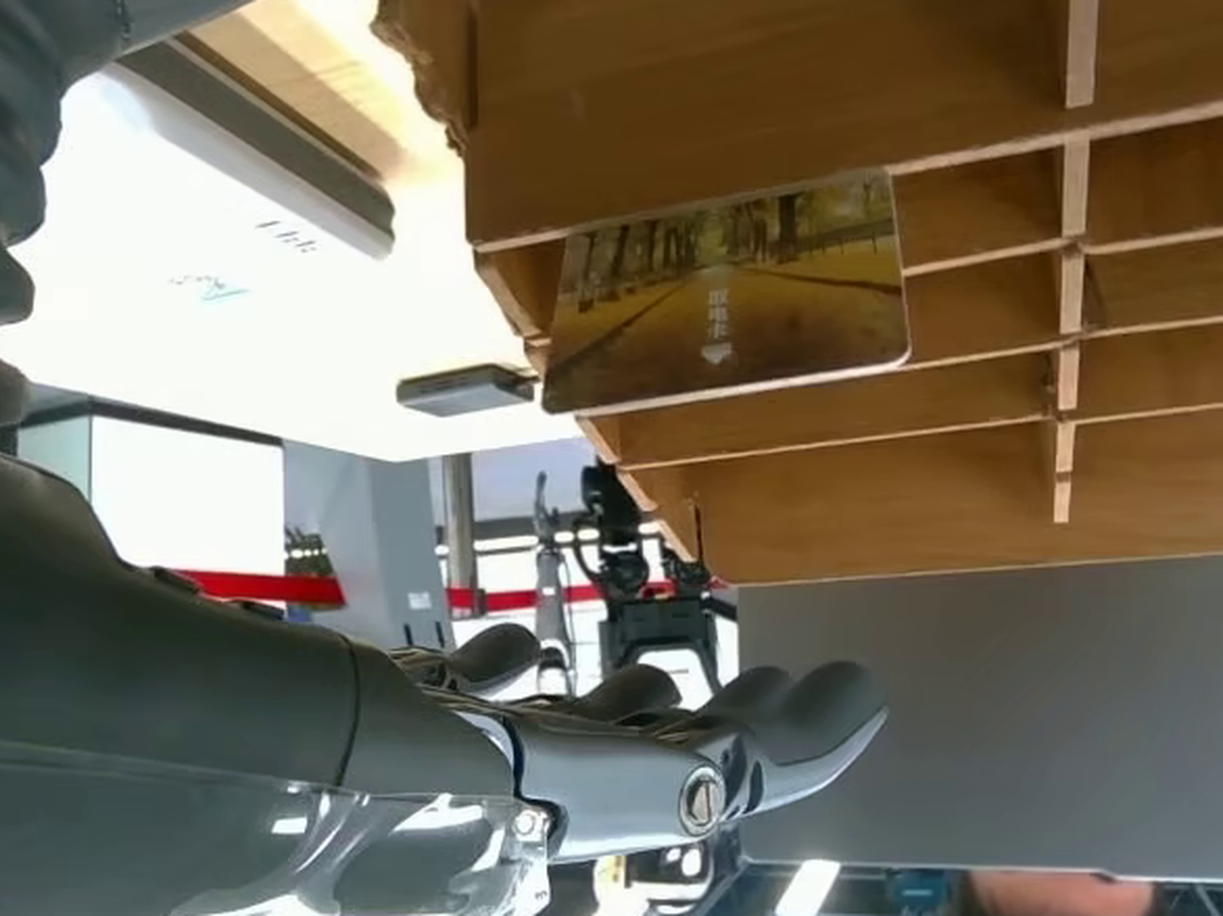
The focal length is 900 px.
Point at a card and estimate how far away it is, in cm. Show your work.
Pixel: (727, 299)
Edges: (553, 324), (900, 269)
Size in pixels = sqrt((900 - 553)^2 + (324 - 269)^2) = 351 px
Physical size: about 5.3 cm
Depth = focal length * physical size / size in pixels = 900 * 5.3 / 351 = 13.6 cm
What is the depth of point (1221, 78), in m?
0.12
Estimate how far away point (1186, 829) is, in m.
0.31
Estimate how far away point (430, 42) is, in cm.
15.3
